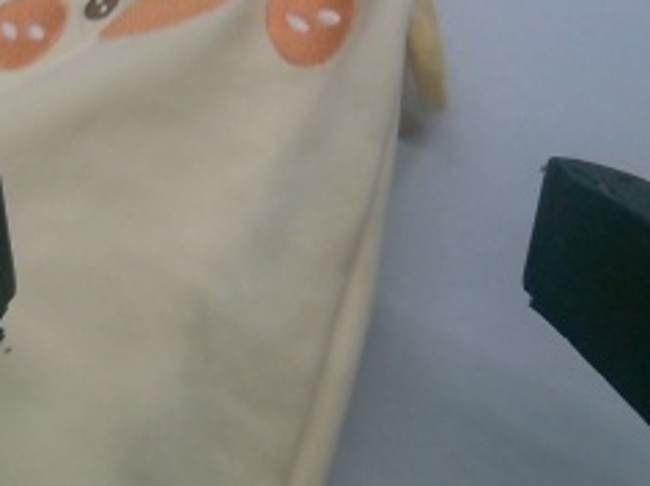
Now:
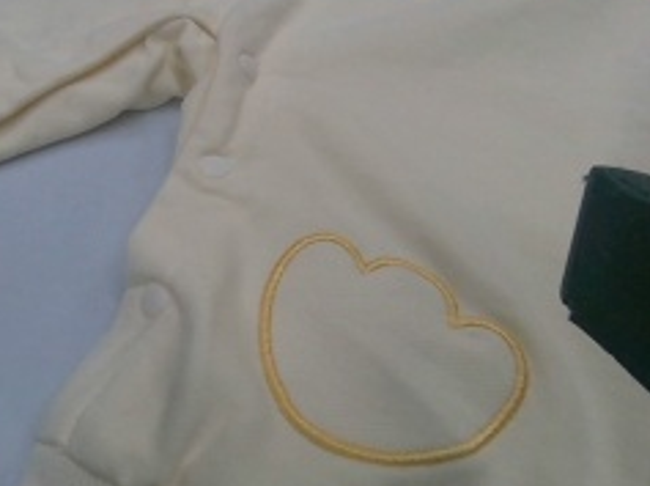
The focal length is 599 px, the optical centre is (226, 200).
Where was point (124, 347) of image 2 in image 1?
out of view
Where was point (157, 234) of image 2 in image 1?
out of view
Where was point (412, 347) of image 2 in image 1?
out of view
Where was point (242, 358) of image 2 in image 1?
out of view
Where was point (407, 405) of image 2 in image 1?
out of view
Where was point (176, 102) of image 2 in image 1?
out of view
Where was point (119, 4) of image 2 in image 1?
out of view
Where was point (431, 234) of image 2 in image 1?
out of view
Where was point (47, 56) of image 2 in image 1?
out of view
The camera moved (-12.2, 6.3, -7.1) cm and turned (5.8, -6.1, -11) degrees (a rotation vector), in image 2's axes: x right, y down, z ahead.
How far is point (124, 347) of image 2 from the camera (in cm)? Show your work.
Same point in image 1: out of view, so can't triangulate
Estimated depth ≈ 14.2 cm
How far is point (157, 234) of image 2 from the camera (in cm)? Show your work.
Same point in image 1: out of view, so can't triangulate
Estimated depth ≈ 15.8 cm
